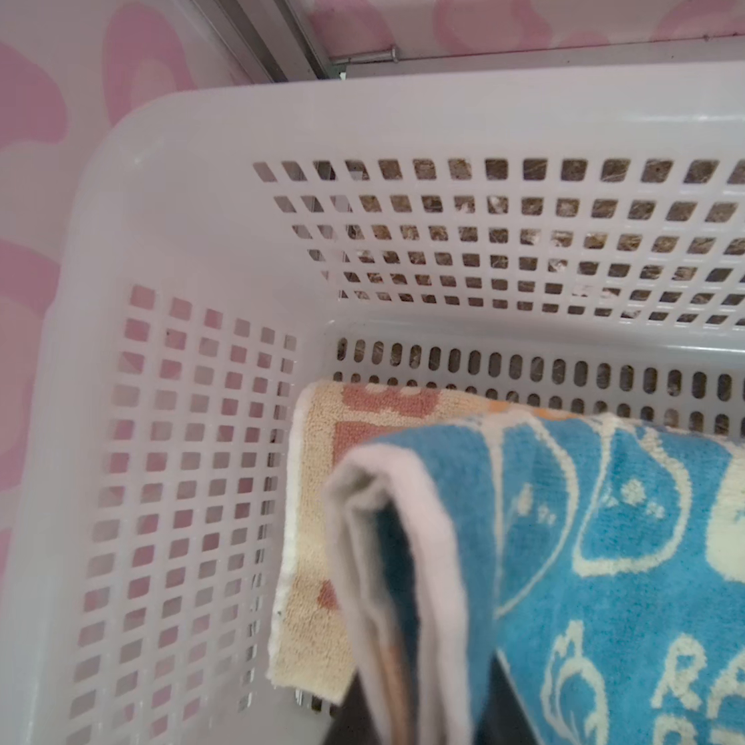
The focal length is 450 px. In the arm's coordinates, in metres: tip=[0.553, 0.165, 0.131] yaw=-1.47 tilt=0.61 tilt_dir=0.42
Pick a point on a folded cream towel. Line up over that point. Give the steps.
Folded cream towel: pixel (305, 555)
Where the gripper would land: (421, 659)
Error right in the image ≈ -0.066 m
Error up in the image ≈ 0.001 m
Image right, in the arm's axes = (cos(yaw), sin(yaw)) = (cos(-1.47), sin(-1.47)) = (0.101, -0.995)
Image up, in the arm's axes = (-sin(yaw), cos(yaw)) = (0.995, 0.101)
Move = error right * image right + error up * image up = -0.066 * (0.101, -0.995) + 0.001 * (0.995, 0.101) = (-0.006, 0.066) m
Goal = tip + move = (0.553, 0.165) + (-0.006, 0.066) = (0.547, 0.231) m
Length of the move = sqrt((-0.006)^2 + 0.066^2) = 0.066 m
Lined up before moving (within 0.02 m)? 0.066 >= 0.02, so no
